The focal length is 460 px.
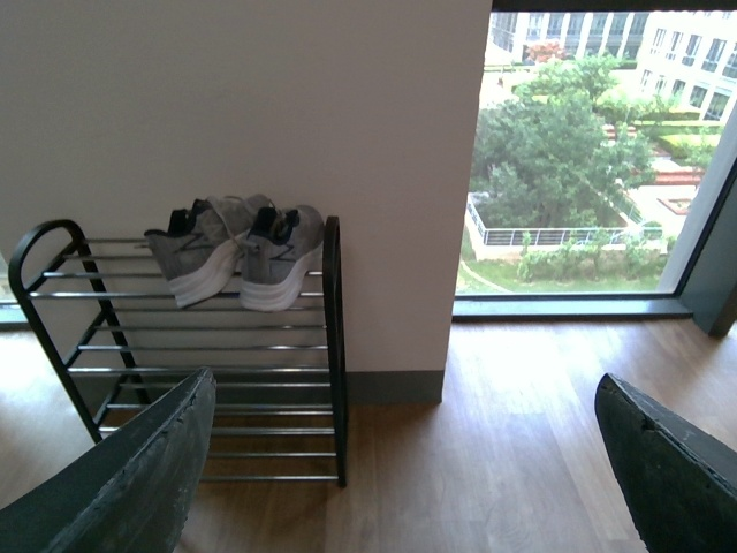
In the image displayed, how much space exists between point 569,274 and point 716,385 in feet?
1.51

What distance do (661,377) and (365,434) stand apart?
2.654ft

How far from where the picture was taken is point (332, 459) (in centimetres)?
95.7

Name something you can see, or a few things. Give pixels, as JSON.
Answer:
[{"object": "window", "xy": [577, 150]}]

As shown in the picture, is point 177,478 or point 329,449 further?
point 329,449

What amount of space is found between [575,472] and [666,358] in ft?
1.69

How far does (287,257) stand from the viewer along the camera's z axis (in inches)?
24.13

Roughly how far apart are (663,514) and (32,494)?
0.330 feet

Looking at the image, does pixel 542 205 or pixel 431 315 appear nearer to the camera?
pixel 431 315

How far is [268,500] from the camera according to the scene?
0.89m

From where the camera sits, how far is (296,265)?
63.1 centimetres

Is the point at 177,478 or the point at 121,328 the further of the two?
the point at 121,328

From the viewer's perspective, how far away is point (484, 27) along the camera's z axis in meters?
0.59

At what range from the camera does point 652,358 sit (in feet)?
4.13

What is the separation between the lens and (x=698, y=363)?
1248 mm

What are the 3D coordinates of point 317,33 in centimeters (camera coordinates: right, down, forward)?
(-6.7, -32.1, 58.9)

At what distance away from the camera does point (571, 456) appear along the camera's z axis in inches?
39.54

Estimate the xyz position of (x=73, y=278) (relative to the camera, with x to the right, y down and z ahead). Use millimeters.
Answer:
(-493, -6, 758)
